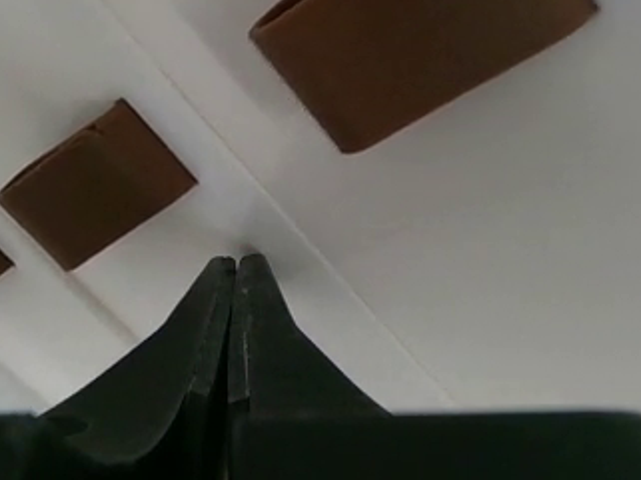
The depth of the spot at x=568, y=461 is 3.4 cm.
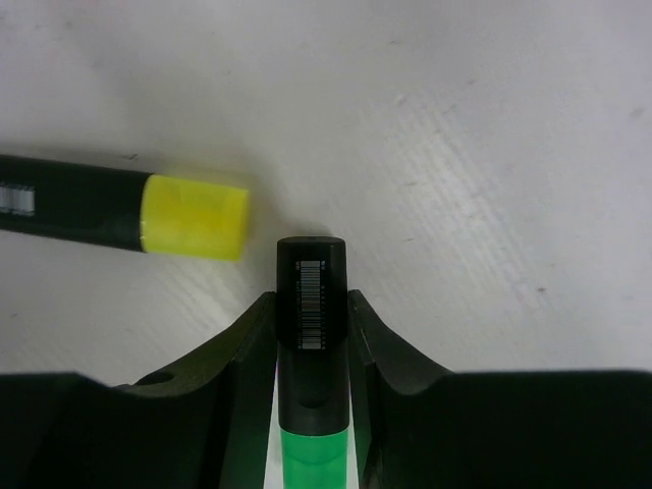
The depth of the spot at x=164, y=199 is 12.8 cm.
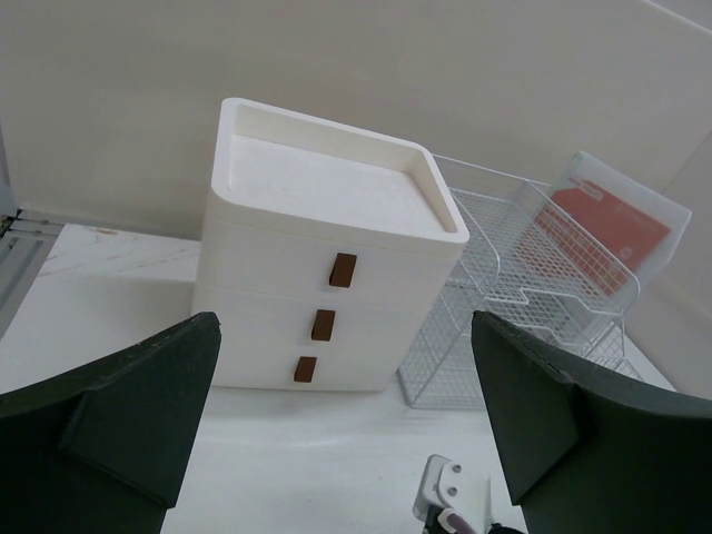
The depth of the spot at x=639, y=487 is 6.2 cm.
